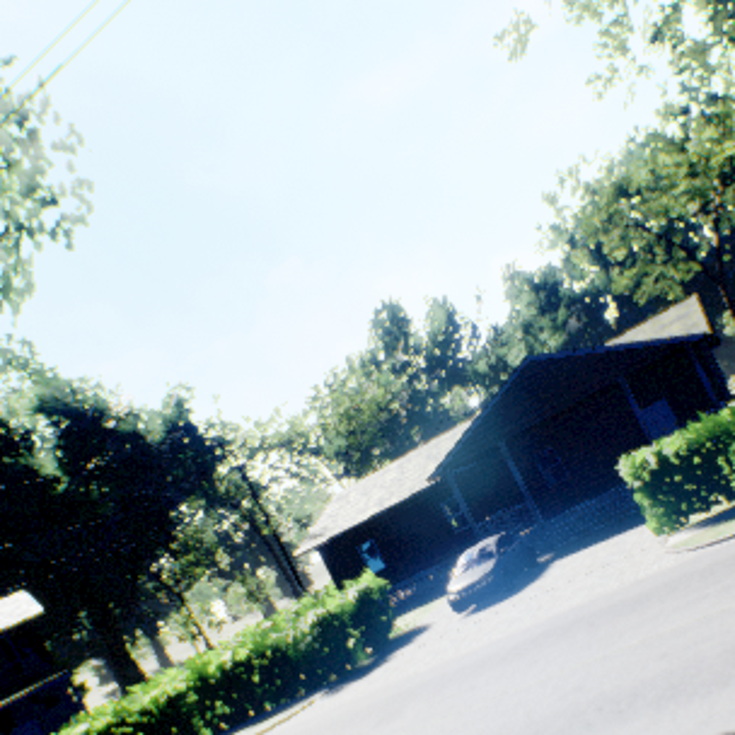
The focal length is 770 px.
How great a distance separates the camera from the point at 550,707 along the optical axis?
381 inches

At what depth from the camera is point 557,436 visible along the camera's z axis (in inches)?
1285

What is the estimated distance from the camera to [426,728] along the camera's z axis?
464 inches

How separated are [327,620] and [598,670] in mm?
14007

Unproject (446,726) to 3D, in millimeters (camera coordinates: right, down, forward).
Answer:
(1222, 5681, 11344)

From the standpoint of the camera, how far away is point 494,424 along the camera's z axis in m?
28.7

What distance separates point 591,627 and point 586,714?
14.3ft

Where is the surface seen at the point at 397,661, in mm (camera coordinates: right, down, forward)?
(804, 7946, 19827)

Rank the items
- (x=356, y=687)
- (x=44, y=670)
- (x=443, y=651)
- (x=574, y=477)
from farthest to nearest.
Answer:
1. (x=44, y=670)
2. (x=574, y=477)
3. (x=356, y=687)
4. (x=443, y=651)

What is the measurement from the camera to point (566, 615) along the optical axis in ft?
48.5

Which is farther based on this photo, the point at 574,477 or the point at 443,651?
the point at 574,477

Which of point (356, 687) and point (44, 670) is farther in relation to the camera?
point (44, 670)

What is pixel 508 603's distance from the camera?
801 inches

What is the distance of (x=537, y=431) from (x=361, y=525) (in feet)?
32.5

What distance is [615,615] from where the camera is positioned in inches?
505

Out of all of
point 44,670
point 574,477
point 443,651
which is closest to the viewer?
point 443,651

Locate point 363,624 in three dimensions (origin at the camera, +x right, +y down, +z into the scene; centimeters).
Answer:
(-11, 849, 2447)

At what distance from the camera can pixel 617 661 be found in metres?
10.1

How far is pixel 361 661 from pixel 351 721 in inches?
346

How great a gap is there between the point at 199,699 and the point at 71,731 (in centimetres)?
437

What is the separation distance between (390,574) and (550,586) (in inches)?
690

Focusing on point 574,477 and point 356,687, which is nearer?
point 356,687

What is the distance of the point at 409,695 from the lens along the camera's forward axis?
1499 centimetres
